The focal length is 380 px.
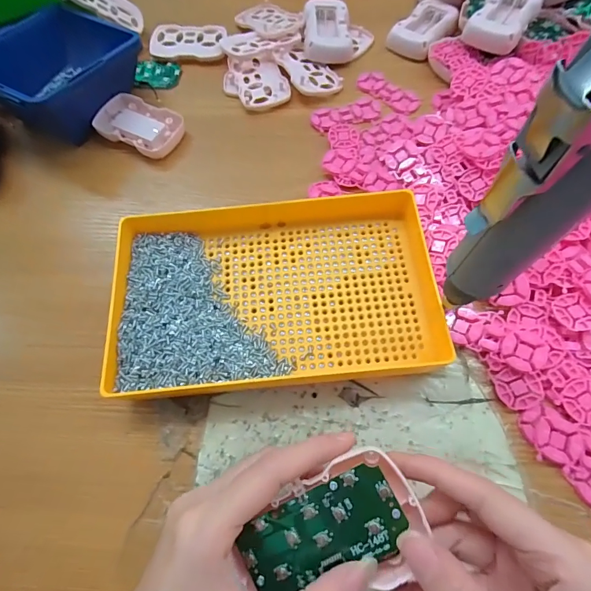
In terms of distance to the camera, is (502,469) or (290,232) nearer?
(502,469)

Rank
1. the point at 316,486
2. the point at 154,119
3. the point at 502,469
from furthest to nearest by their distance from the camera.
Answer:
the point at 154,119 → the point at 502,469 → the point at 316,486

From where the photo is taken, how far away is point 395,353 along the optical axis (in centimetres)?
29.1

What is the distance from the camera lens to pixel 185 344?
0.286 meters

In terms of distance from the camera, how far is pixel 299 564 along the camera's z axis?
0.170 metres

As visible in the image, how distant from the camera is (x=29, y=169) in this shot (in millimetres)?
430

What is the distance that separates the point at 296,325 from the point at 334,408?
7.0cm

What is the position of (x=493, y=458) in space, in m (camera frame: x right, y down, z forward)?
(0.140, 0.115, 0.270)

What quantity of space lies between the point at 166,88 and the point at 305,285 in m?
0.295

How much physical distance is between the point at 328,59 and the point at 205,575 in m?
0.468

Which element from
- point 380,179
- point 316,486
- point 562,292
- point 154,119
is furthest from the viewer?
point 154,119

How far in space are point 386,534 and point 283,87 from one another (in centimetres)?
41.5

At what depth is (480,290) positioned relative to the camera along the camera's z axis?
0.210 m

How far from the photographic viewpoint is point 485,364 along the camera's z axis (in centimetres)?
29.6

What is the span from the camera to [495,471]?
267 millimetres

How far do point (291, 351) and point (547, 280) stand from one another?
20.6cm

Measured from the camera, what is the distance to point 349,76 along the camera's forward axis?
0.430m

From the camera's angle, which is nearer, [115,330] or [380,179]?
[115,330]

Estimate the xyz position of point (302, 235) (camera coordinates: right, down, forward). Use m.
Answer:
(0.006, -0.053, 0.336)

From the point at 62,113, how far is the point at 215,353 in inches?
10.55

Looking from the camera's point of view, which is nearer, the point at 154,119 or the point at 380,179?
the point at 380,179

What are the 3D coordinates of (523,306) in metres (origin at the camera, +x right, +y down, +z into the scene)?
(0.179, 0.009, 0.300)

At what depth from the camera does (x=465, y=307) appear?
0.309m
